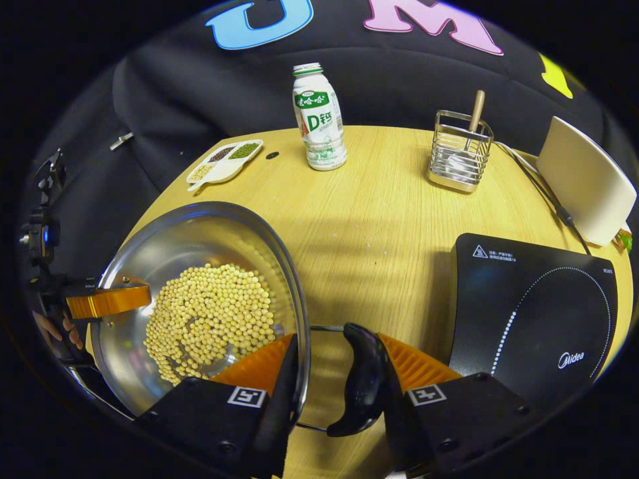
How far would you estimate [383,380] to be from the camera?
0.08 meters

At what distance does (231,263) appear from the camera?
0.21 metres

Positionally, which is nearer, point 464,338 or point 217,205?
point 464,338

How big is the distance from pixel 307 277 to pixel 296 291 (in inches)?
3.64

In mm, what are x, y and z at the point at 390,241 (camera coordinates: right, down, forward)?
(78, 2, 225)

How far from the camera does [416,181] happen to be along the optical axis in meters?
0.28

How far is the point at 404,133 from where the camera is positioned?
0.40m

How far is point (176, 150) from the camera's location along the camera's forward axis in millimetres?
632

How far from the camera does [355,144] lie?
0.39 meters

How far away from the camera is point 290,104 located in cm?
51.5

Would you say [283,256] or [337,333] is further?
[337,333]

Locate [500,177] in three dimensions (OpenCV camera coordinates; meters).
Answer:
(0.312, -0.128, 0.257)

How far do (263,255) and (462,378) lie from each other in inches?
7.00

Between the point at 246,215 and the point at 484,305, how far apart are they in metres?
0.20

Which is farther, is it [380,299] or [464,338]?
[380,299]

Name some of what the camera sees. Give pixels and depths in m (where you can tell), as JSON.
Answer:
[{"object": "beans", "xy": [207, 319], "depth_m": 0.188}, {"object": "cooktop", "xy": [532, 313]}]

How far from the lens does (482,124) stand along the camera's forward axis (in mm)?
201

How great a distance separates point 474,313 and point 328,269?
147mm
